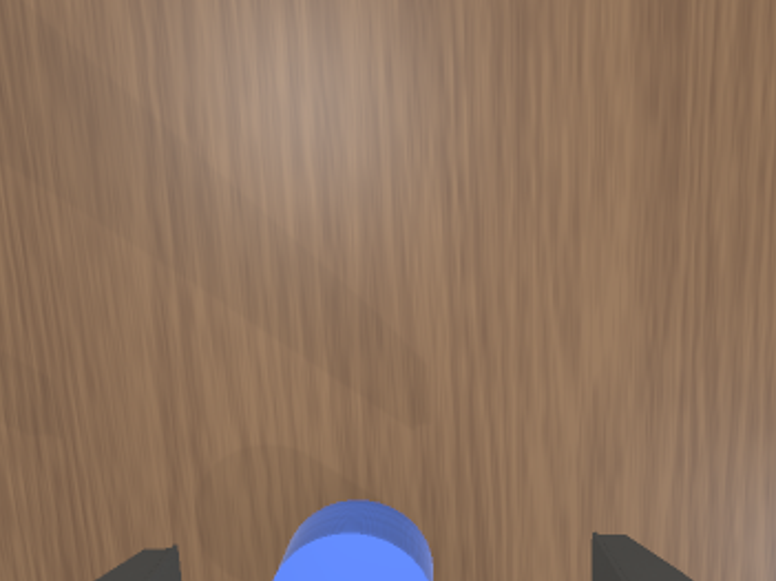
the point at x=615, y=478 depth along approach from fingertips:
3.6 cm
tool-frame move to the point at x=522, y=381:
right by 3.9 cm, then up by 3.9 cm, then forward by 3.6 cm
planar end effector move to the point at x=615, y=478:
right by 6.8 cm, then up by 0.9 cm
